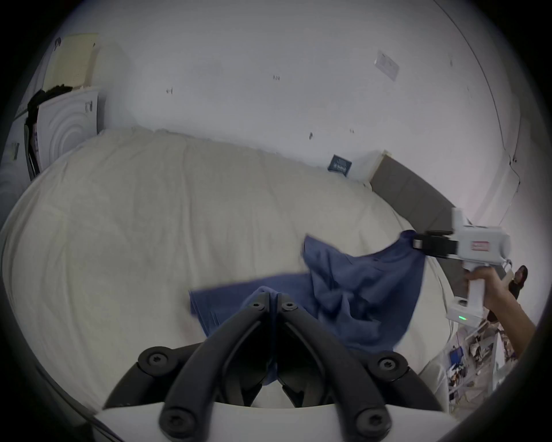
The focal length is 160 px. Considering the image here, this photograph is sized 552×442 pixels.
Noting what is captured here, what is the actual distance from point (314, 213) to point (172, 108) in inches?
42.14

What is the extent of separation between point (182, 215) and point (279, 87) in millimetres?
929

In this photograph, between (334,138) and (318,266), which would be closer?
(318,266)

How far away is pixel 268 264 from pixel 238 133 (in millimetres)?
916

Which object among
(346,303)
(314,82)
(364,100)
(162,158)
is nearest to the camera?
(346,303)

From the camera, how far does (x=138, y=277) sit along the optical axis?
0.200 metres

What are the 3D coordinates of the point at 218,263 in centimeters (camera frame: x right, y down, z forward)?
(-10.7, 7.7, 28.4)

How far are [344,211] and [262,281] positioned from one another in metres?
0.475

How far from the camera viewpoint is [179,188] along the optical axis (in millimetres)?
396

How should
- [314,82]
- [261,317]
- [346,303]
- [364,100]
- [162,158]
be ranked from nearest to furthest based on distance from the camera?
[261,317] → [346,303] → [162,158] → [314,82] → [364,100]

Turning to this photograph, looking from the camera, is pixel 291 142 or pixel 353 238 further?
pixel 291 142

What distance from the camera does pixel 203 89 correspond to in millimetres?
712

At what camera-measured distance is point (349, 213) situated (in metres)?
0.621

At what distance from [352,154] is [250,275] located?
118.2 cm

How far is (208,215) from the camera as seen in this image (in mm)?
359

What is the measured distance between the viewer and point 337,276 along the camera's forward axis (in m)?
0.320

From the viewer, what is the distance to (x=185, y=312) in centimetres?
19.8

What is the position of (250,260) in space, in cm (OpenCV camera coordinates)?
(-5.2, 7.6, 31.5)

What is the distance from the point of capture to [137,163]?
416 mm

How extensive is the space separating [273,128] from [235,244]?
2.895 ft

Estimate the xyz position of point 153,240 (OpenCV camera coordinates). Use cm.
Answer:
(-23.9, 3.7, 25.9)

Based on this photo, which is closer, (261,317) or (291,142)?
(261,317)

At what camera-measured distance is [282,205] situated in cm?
50.1
